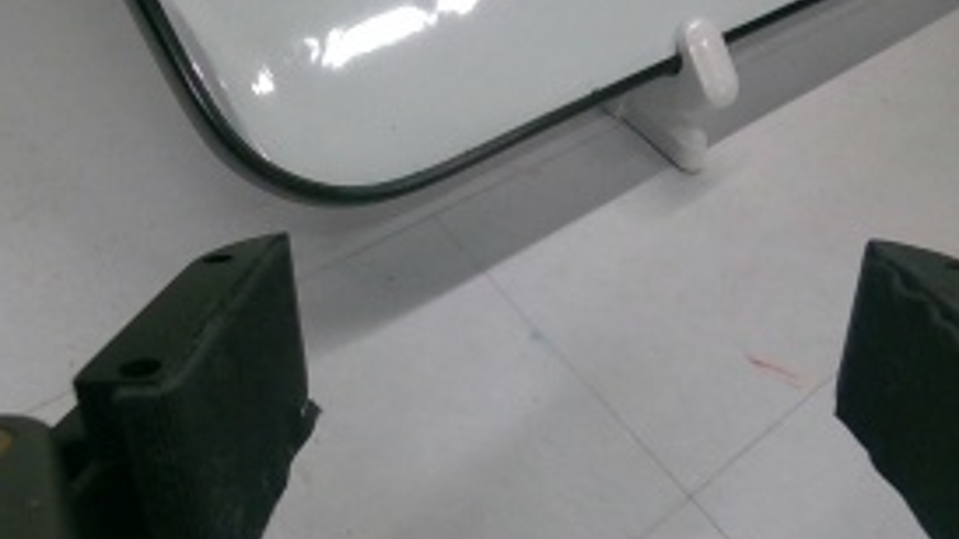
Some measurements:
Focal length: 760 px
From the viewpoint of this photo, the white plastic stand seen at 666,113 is 205 mm away.
